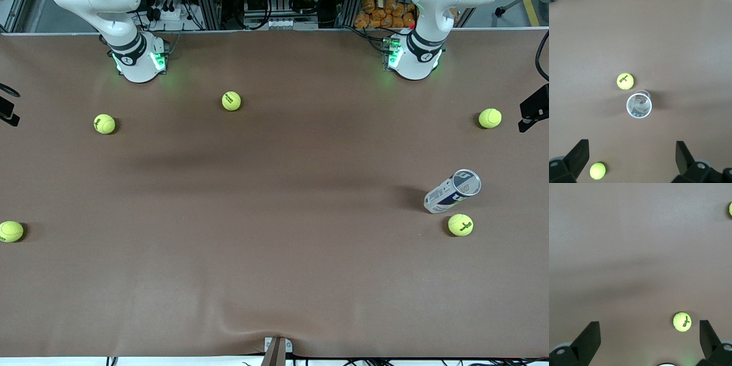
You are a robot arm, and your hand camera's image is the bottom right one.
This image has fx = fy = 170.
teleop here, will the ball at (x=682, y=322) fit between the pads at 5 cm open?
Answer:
No
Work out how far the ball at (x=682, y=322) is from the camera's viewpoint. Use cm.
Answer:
61.8 cm
